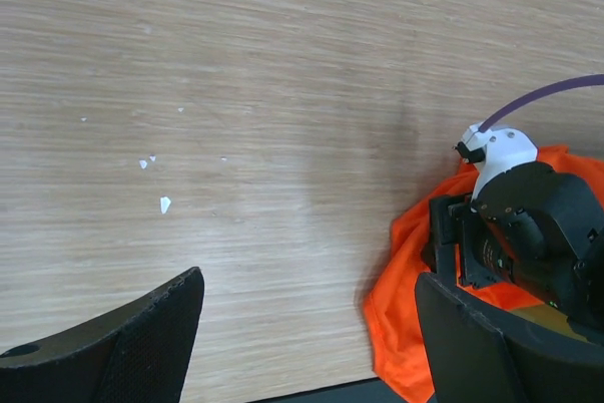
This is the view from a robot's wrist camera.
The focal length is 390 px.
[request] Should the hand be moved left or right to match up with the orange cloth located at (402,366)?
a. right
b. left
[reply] a
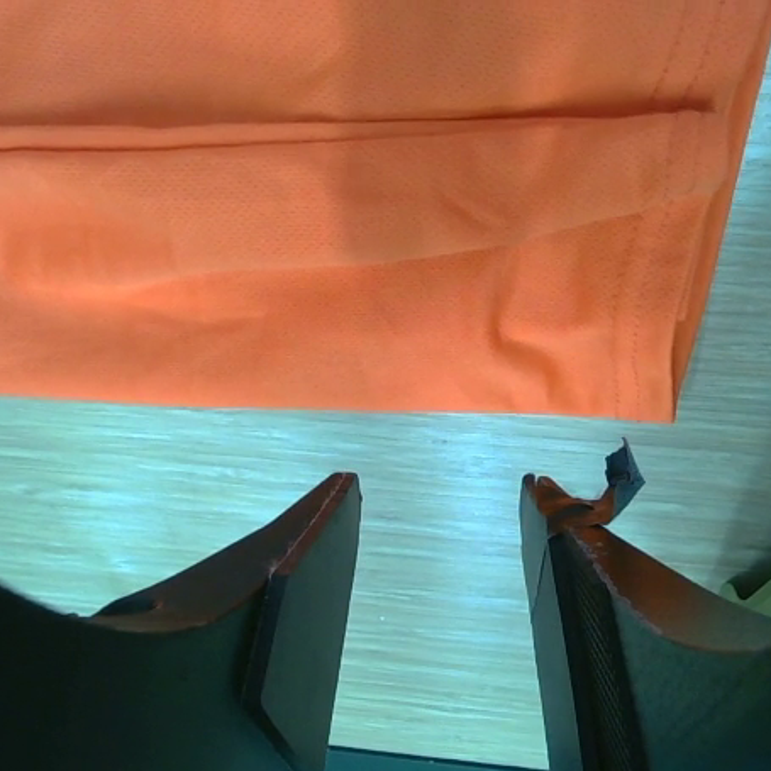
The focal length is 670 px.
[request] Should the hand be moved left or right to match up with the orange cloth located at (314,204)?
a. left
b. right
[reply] a
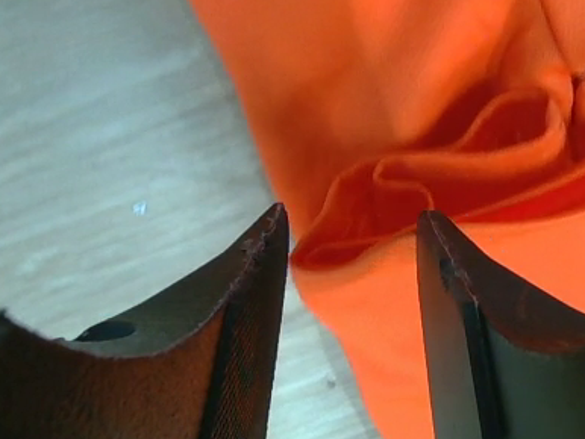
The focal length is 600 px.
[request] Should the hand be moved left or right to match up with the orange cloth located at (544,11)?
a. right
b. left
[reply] a
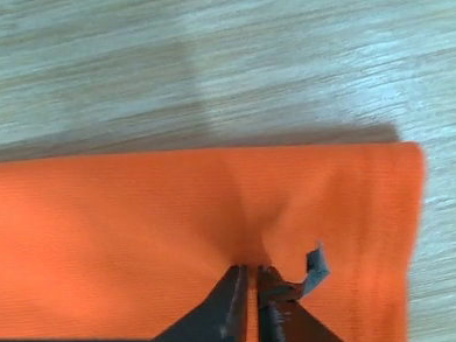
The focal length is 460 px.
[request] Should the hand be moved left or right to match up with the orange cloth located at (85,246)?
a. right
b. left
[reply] b
